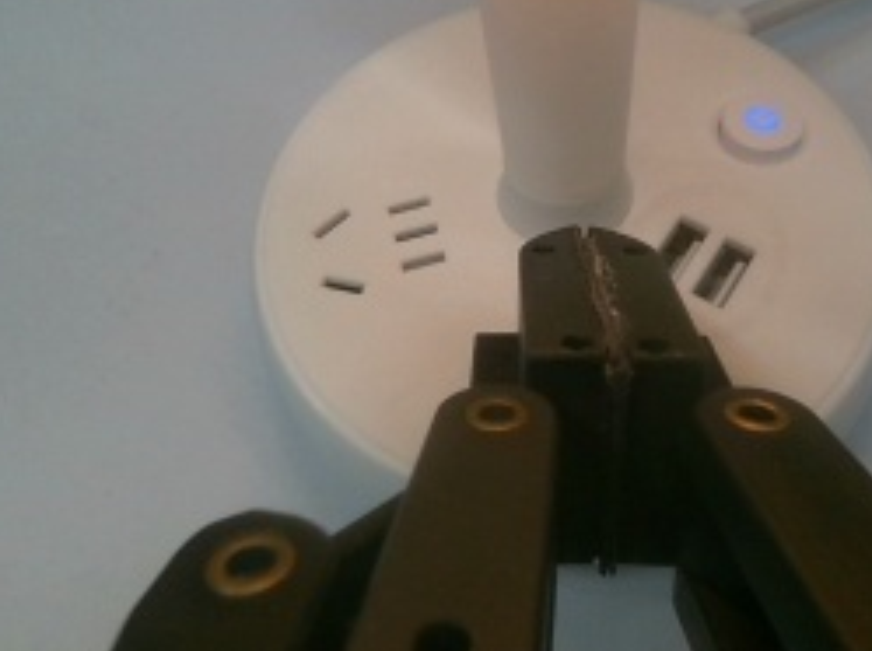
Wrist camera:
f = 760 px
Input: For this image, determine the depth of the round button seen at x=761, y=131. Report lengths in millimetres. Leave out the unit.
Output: 141
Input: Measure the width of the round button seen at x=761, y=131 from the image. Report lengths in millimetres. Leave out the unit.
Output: 15
